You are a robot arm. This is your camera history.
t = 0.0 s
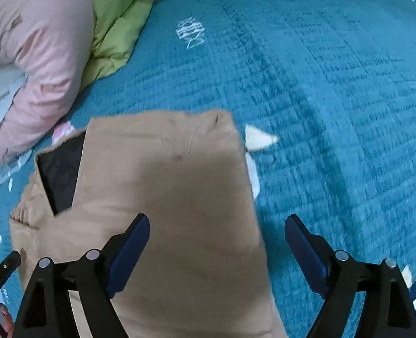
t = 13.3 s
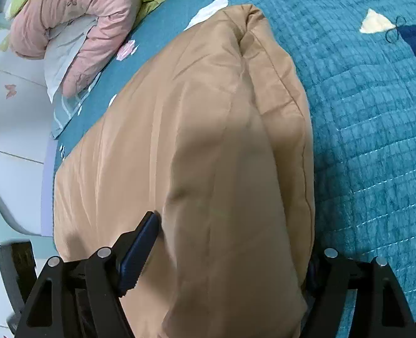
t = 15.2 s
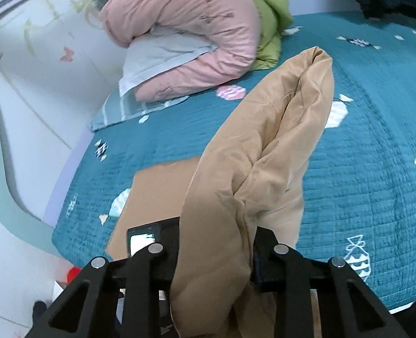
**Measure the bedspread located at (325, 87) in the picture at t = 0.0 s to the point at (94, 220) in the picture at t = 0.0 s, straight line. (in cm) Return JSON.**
{"result_cm": 28.5}

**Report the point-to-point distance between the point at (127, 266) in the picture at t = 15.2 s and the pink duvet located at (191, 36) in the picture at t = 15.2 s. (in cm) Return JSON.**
{"result_cm": 59.8}

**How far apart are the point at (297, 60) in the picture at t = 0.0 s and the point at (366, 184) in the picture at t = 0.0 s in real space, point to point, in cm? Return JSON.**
{"result_cm": 15.4}

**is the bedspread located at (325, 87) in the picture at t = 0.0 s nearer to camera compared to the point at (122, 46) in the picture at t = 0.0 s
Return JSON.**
{"result": true}

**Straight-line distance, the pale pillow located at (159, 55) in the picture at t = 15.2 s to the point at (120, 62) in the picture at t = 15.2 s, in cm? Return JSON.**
{"result_cm": 58.6}

